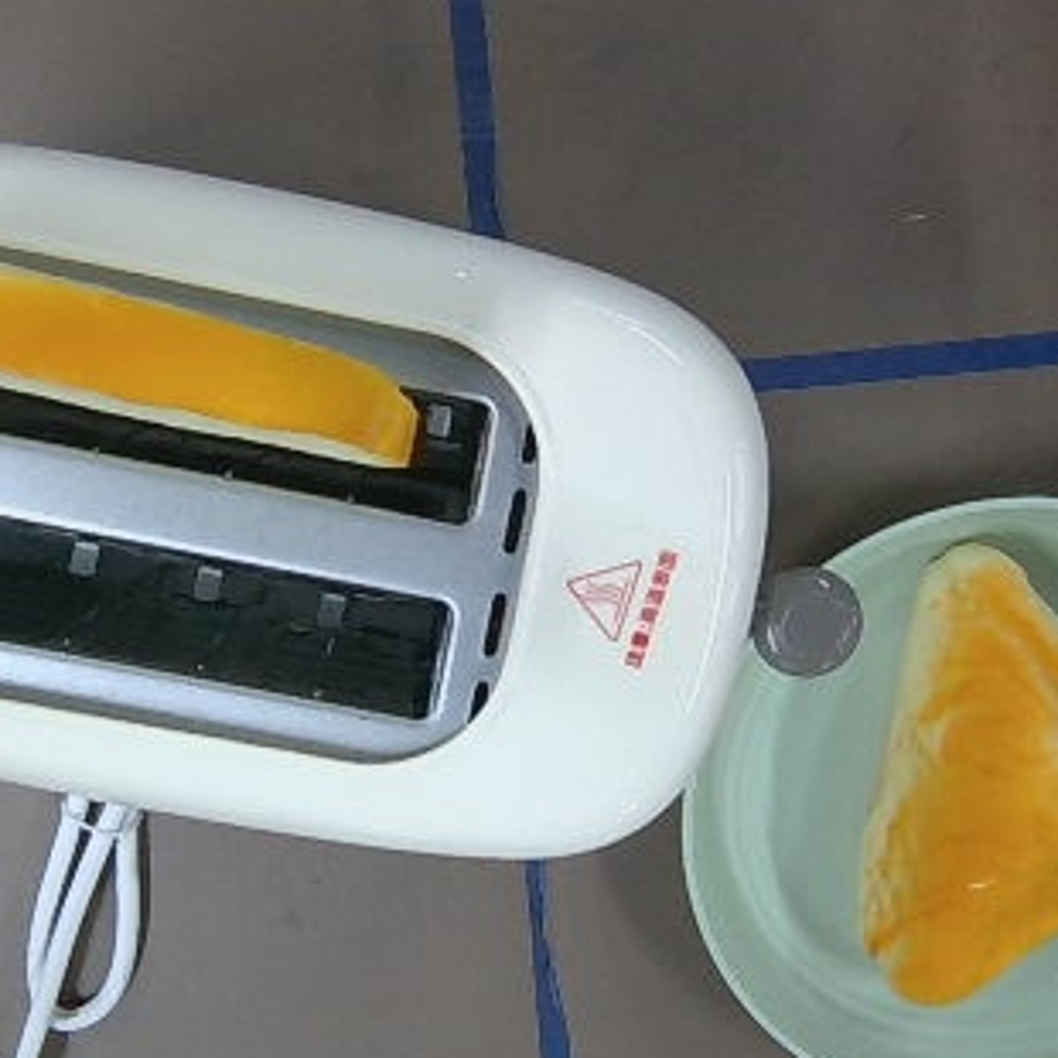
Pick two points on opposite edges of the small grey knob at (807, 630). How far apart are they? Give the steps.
True size ≈ 2.4 cm
Opposite edges: (807, 568), (807, 674)
Size in the image = 674 - 568 = 106 px
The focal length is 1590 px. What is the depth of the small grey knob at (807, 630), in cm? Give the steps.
Depth = focal length * true size / size in the image = 1590 * 2.4 / 106 = 36.0 cm
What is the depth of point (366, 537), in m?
0.325
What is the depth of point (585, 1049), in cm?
52.6
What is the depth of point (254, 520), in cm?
32.4
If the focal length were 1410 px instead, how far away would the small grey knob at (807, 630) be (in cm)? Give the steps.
Depth = focal length * true size / size in the image = 1410 * 2.4 / 106 = 31.9 cm
